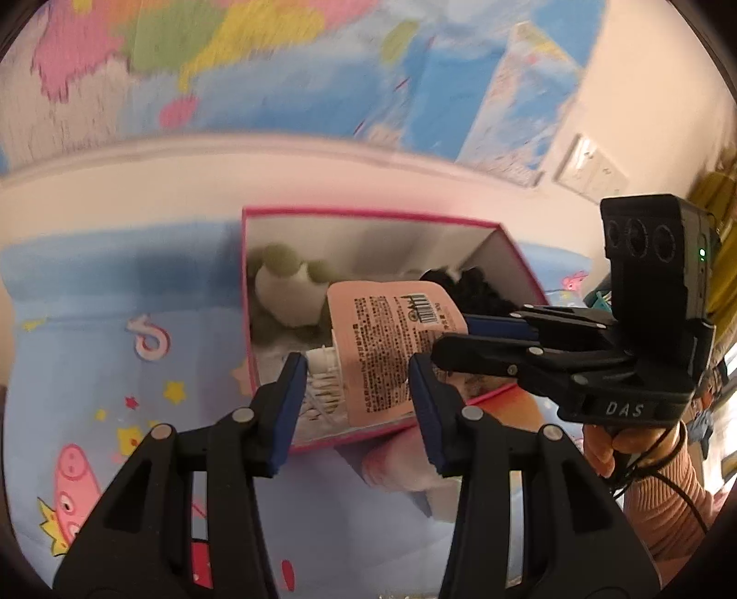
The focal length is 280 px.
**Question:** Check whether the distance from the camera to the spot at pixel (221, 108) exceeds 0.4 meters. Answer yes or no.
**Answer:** no

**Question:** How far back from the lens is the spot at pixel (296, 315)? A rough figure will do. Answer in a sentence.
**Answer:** Its depth is about 0.22 meters.

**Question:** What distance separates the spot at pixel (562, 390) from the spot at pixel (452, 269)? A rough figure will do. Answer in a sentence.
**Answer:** That's roughly 0.26 meters.

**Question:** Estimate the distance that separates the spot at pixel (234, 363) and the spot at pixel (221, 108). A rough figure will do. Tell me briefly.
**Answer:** Just about 0.21 meters.

